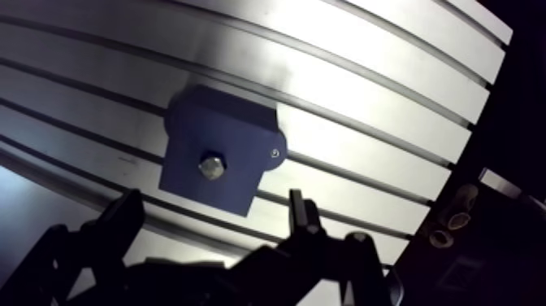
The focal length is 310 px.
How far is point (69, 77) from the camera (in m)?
0.267
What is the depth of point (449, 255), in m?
1.574
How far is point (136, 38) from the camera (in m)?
0.252
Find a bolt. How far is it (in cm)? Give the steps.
Location: (211, 166)
Edge pixels: (207, 157), (217, 178)
Size in the image = √((217 - 207)² + (178 - 157)²) = 23 px
True size ≈ 1.7 cm
Distance = focal length · true size / size in the image = 310 · 1.7 / 23 = 22.9 cm
